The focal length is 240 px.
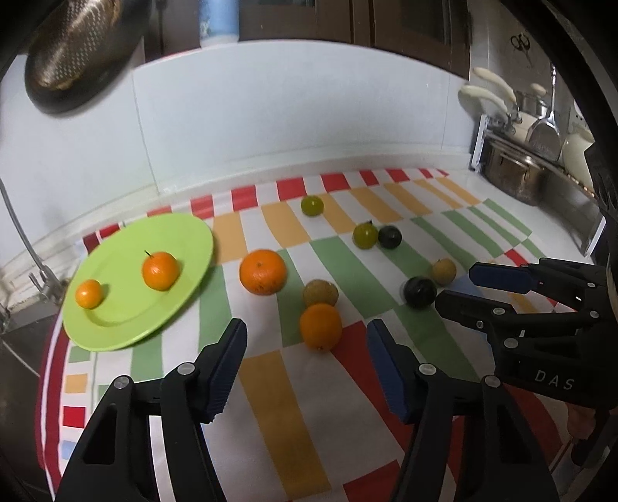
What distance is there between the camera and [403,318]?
0.184 metres

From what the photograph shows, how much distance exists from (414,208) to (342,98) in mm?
211

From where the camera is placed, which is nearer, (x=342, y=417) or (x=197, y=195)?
(x=342, y=417)

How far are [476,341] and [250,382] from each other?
187 mm

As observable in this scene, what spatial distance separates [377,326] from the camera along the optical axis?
0.338 feet

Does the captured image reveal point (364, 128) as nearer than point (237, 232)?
No

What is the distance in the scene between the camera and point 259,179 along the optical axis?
34.2 cm

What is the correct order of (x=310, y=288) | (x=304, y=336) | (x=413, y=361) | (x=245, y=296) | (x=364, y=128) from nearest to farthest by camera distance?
(x=413, y=361)
(x=304, y=336)
(x=310, y=288)
(x=245, y=296)
(x=364, y=128)

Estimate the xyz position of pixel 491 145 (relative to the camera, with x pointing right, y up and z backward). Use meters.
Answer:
(0.460, 0.289, -0.399)

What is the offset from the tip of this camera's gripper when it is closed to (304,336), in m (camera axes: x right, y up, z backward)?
(0.000, -0.017, -0.029)

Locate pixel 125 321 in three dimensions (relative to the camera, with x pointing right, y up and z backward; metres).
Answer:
(-0.174, -0.058, -0.176)

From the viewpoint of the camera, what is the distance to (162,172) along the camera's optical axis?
0.285 metres

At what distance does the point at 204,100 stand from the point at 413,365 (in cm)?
35.7

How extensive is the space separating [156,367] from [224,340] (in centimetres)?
11.7

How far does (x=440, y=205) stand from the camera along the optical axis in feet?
1.095

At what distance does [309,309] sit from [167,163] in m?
0.294

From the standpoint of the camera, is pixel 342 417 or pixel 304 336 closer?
pixel 342 417

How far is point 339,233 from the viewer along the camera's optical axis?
27.7cm

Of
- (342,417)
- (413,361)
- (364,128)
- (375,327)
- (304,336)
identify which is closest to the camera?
(413,361)

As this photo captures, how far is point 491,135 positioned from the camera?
0.385 meters

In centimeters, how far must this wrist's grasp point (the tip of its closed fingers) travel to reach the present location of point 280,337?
5.5

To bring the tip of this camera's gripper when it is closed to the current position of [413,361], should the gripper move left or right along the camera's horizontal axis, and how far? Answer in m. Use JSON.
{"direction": "right", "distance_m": 0.042}

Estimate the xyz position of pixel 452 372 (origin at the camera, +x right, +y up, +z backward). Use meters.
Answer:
(0.112, -0.084, -0.141)

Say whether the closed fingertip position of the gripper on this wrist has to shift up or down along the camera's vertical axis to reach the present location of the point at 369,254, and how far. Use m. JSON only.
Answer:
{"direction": "up", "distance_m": 0.043}

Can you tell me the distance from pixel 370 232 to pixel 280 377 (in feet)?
0.548

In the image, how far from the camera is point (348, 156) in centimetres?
37.3

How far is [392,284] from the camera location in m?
0.215
